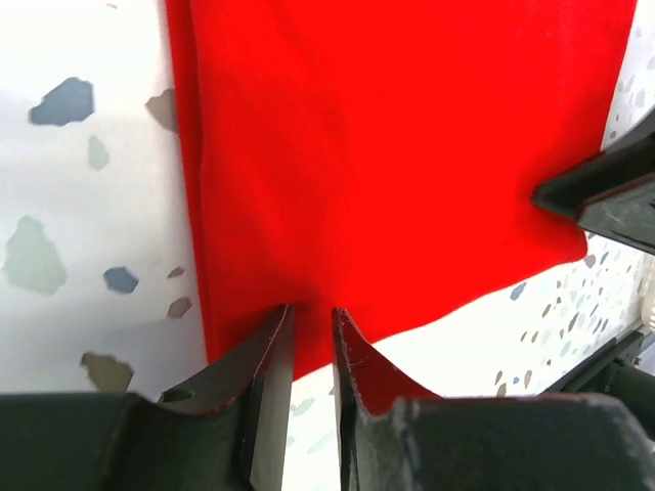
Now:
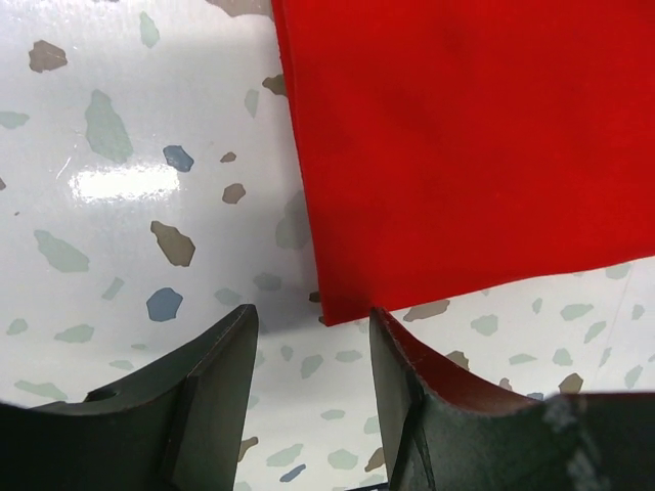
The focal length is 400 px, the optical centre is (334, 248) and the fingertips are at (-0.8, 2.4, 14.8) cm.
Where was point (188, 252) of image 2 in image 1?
[126, 379]
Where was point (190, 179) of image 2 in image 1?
[133, 300]
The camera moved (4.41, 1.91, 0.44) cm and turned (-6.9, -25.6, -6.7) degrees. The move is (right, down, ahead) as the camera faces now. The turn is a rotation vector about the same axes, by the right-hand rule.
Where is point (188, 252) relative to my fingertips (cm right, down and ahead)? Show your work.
Match in image 1: (126, 379)
Lens distortion: small
With the camera's turn undone = (126, 379) rotated by (6.9, 25.6, 6.7) degrees = (314, 303)
Disparity in x = 314 − 188 = 126 px
Pixels from centre = 314 − 334 = -20 px
Depth = (focal length × move right − pixels from centre × move ahead) ÷ disparity = (400 × 4.41 − (-20) × 0.44) ÷ 126 = (1764 − (-8.8)) ÷ 126 = 1772.8 ÷ 126 = 14.1 cm
Right of the camera = (x − centre x) × depth ÷ focal length = (188 − 334) × 14.1 ÷ 400 = -5.1 cm
Down from the camera = (y − centre y) × depth ÷ focal length = (252 − 248) × 14.1 ÷ 400 = 0.1 cm
Offset = (right, down, depth) − fingertips = (-5.1, 0.1, 14.1) − (-0.8, 2.4, 14.8) = (-4.3, -2.3, -0.7) cm
If I closed now, would that point be between the fingertips? no
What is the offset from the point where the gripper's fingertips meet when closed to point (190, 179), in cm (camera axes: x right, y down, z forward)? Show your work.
Match in image 1: (133, 300)
Lens distortion: small
With the camera's turn undone = (133, 300) rotated by (6.9, 25.6, 6.7) degrees = (325, 237)
Disparity in x = 325 − 190 = 135 px
Pixels from centre = 325 − 334 = -9 px
Depth = (focal length × move right − pixels from centre × move ahead) ÷ disparity = (400 × 4.41 − (-9) × 0.44) ÷ 135 = (1764 − (-3.96)) ÷ 135 = 1767.96 ÷ 135 = 13.1 cm
Right of the camera = (x − centre x) × depth ÷ focal length = (190 − 334) × 13.1 ÷ 400 = -4.7 cm
Down from the camera = (y − centre y) × depth ÷ focal length = (179 − 248) × 13.1 ÷ 400 = -2.3 cm
Offset = (right, down, depth) − fingertips = (-4.7, -2.3, 13.1) − (-0.8, 2.4, 14.8) = (-3.9, -4.7, -1.7) cm
If I closed now, would that point be between the fingertips? no
